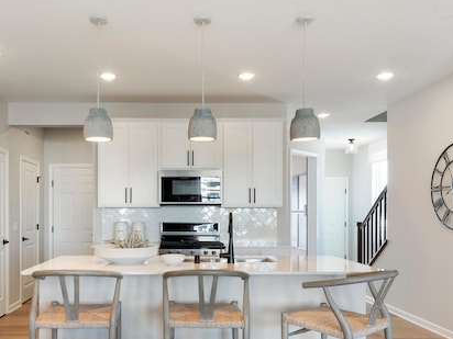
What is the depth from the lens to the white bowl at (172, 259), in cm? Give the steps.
Opposite edges: (161, 258), (185, 257)
True size parallel to the image plane ≈ 16.1 cm
Size in pixels = sqrt((185 - 161)^2 + (258 - 257)^2) = 24 px
Focal length ≈ 420 px
Distance from the camera = focal length * true size / size in pixels = 420 * 16.1 / 24 = 281.8 cm
